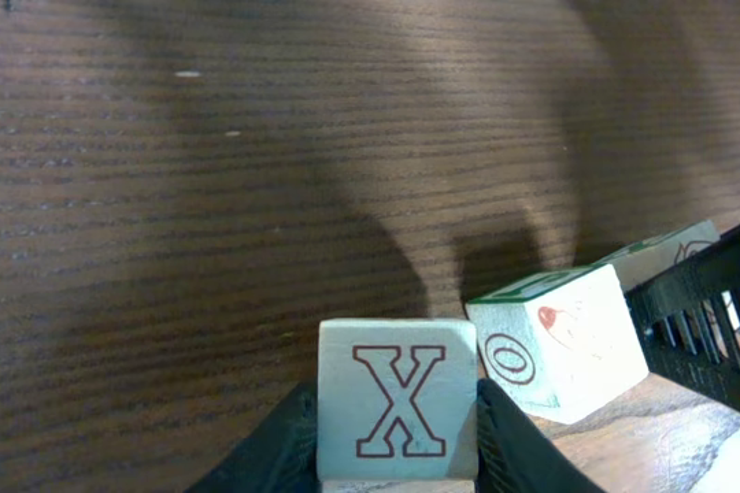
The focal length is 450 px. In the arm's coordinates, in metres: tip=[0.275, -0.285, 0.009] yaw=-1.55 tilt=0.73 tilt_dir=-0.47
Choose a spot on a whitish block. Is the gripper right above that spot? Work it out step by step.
Whitish block: pixel (395, 363)
Going straight down, the gripper lands at: (389, 404)
Error right in the image: about -0.004 m
Error up in the image: about 0.010 m
Image right, in the arm's axes = (cos(yaw), sin(yaw)) = (cos(-1.55), sin(-1.55)) = (0.021, -1.000)
Image up, in the arm's axes = (-sin(yaw), cos(yaw)) = (1.000, 0.021)
Move = error right * image right + error up * image up = -0.004 * (0.021, -1.000) + 0.010 * (1.000, 0.021) = (0.010, 0.004) m
Goal = tip + move = (0.275, -0.285) + (0.010, 0.004) = (0.285, -0.281) m
Distance to move = sqrt(0.010^2 + 0.004^2) = 0.011 m
Lined up (within 0.02 m)? 0.011 < 0.02, so yes
